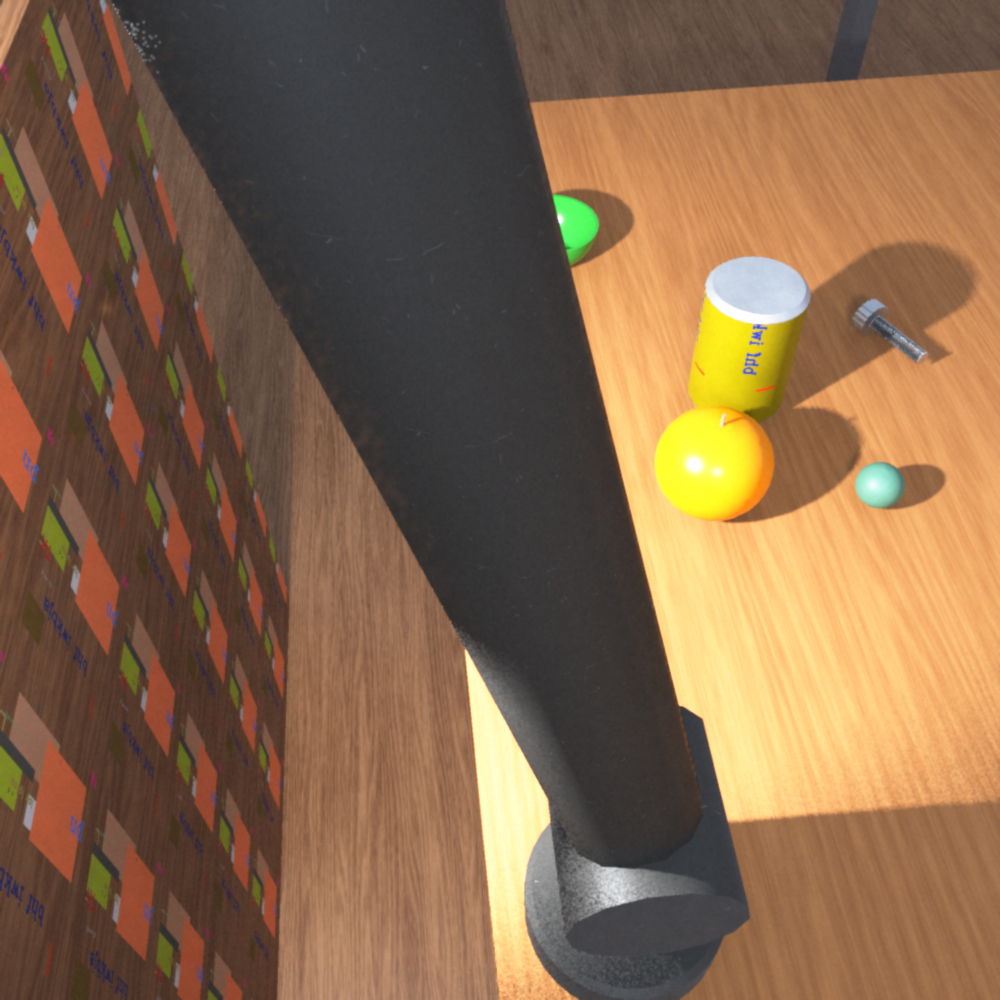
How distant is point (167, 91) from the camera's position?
0.546 feet

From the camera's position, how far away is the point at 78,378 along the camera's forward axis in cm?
81.6

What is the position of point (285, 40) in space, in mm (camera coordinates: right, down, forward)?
(-31, -67, 150)

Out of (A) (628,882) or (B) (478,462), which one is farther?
(A) (628,882)

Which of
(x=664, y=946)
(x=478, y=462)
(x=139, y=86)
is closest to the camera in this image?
(x=478, y=462)

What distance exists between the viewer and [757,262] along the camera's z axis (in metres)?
0.747

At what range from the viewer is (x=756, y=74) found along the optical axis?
2915 millimetres

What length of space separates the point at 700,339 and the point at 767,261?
0.073m

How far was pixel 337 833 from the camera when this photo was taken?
4.956 feet

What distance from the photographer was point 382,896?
145.1cm

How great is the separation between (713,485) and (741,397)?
0.113 m

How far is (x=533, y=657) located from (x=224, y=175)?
16.2 centimetres

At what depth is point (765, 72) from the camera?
292.2cm

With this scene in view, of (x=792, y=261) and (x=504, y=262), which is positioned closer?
(x=504, y=262)

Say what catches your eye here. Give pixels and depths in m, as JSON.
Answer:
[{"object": "can", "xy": [748, 336], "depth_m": 0.721}]

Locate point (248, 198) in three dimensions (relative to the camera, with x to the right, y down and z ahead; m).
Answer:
(-0.043, -0.052, 0.177)

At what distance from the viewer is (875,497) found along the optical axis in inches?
28.30

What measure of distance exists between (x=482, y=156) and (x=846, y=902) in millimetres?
513
